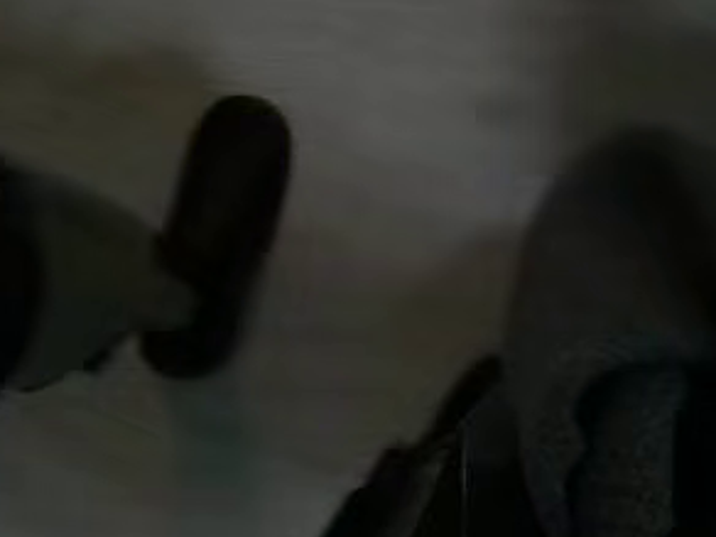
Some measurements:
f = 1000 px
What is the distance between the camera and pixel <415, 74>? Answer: Its depth is about 23.8 in.
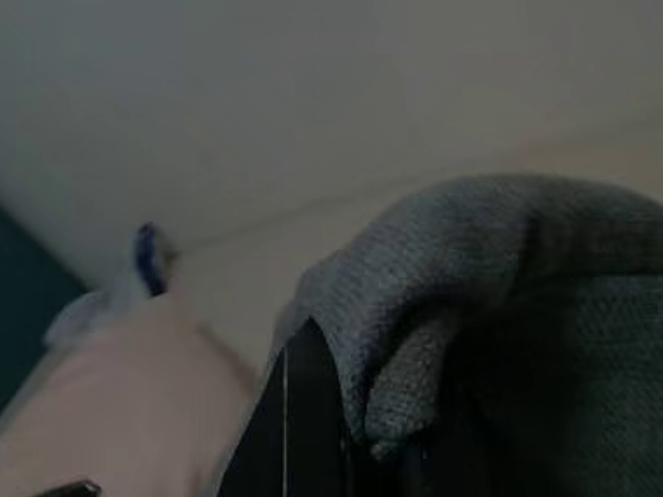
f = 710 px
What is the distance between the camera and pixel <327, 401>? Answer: Its depth is about 3.2 in.
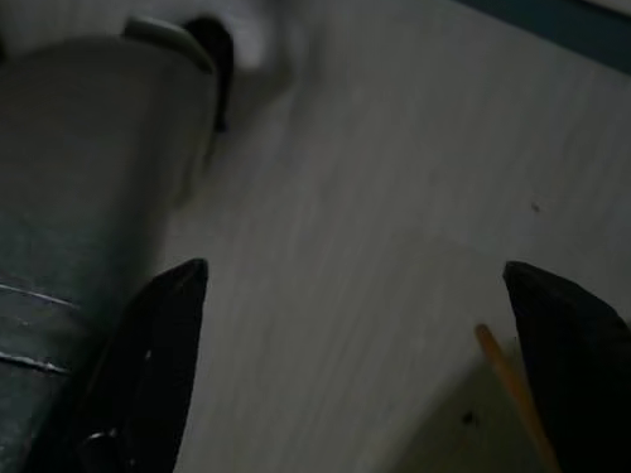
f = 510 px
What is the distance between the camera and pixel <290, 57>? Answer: Its depth is about 22.8 in.
